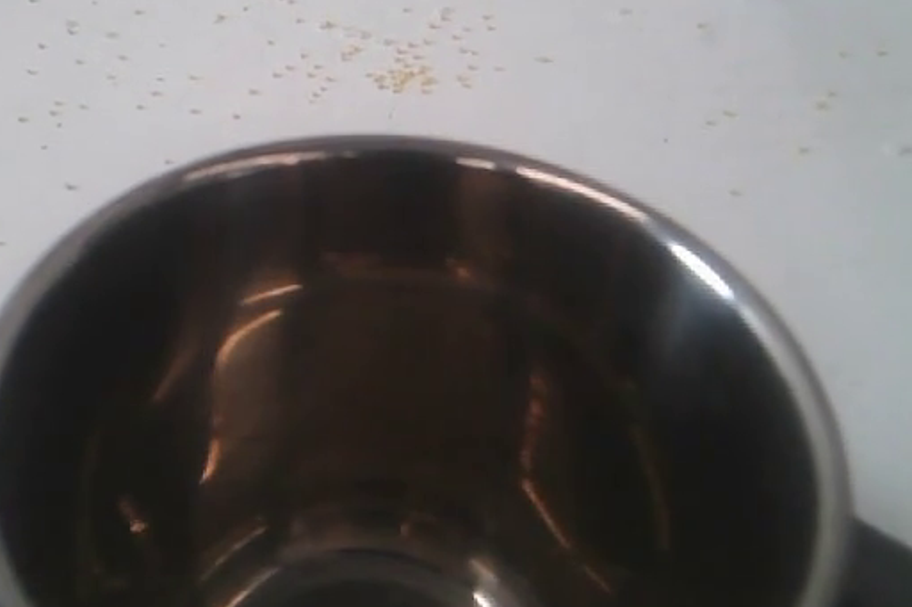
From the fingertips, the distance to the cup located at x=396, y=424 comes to 7 millimetres.
